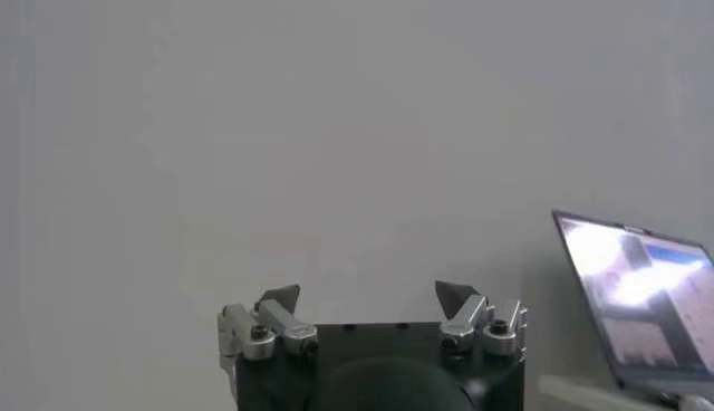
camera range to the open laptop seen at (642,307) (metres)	0.50
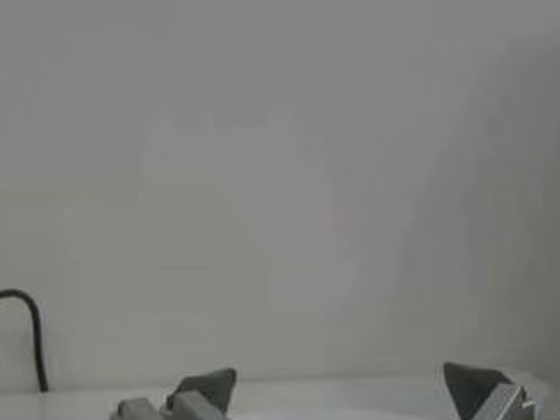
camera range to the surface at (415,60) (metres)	0.58
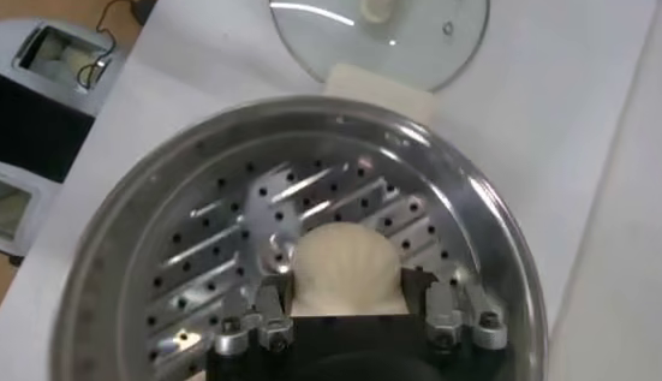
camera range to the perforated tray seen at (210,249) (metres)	0.31
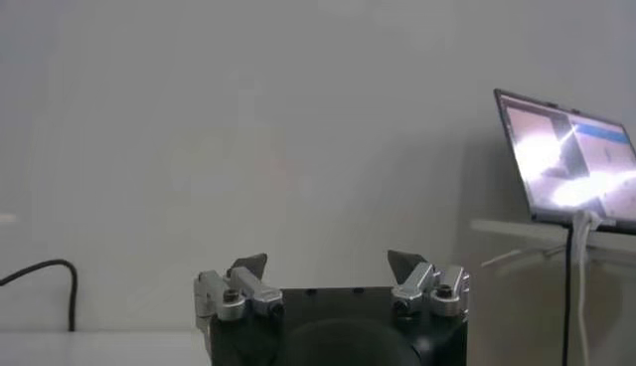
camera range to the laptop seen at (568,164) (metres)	0.56
